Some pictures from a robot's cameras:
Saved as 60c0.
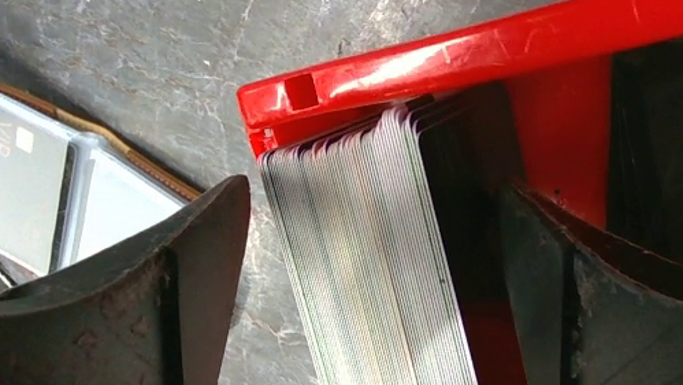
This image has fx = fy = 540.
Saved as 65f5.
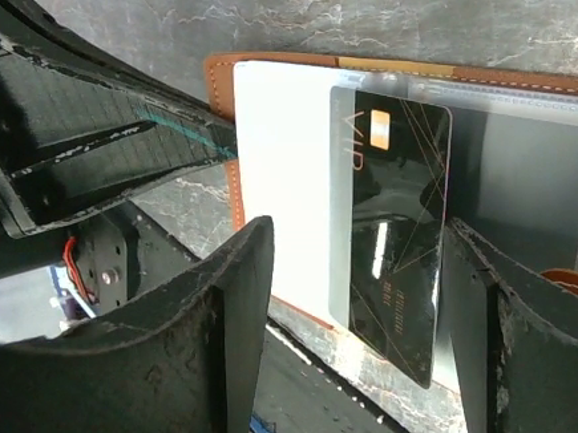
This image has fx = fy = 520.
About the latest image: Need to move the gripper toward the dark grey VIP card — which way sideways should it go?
Right

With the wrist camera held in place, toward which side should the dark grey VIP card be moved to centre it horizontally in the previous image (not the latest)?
Right

